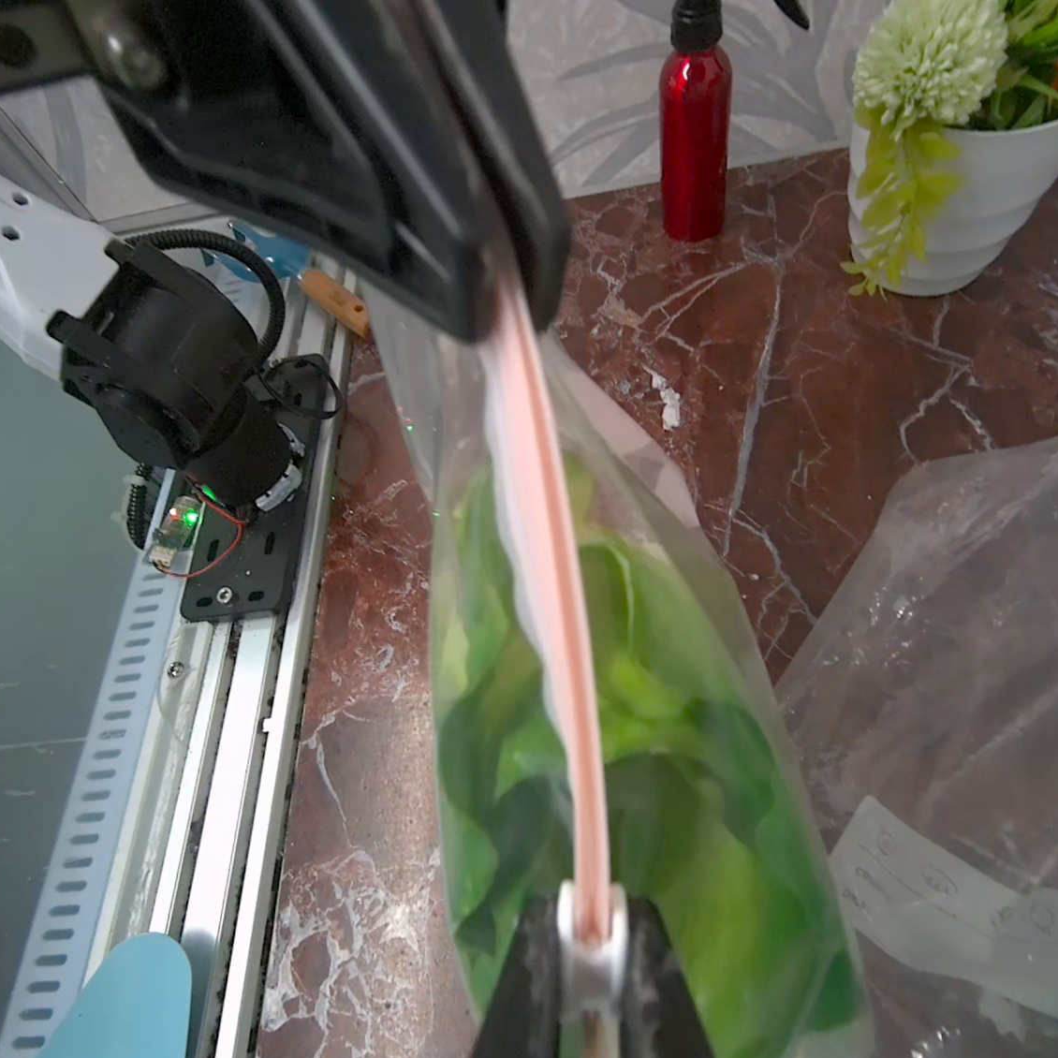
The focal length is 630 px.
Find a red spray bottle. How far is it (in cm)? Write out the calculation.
Position in the image: (695, 76)
Edge pixels: (660, 120), (729, 120)
Size in pixels = 729 - 660 = 69 px
Physical size ≈ 4.6 cm
Distance = focal length · physical size / size in pixels = 630 · 4.6 / 69 = 42.0 cm
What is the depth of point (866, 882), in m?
0.29
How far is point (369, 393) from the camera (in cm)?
46.9
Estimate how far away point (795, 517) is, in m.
0.37
